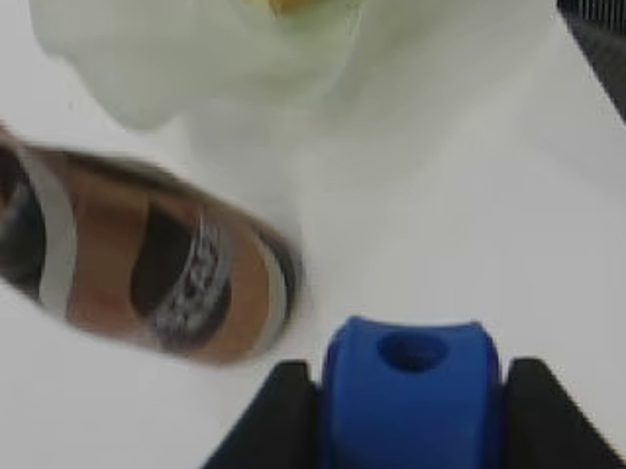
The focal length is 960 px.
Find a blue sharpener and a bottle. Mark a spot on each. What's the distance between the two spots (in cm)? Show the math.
Blue sharpener: pixel (411, 395), depth ≈ 10.2 cm
Bottle: pixel (130, 254), depth ≈ 29.2 cm
Offset across the image ≈ 8.5 cm
Depth offset = 29.2 - 10.2 = 19.0 cm
Straight-line distance = √(offset across the image² + depth offset²) = √(8.5² + 19.0²) = 20.8 cm
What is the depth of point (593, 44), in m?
0.236
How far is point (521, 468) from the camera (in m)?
0.097
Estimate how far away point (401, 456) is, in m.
0.099
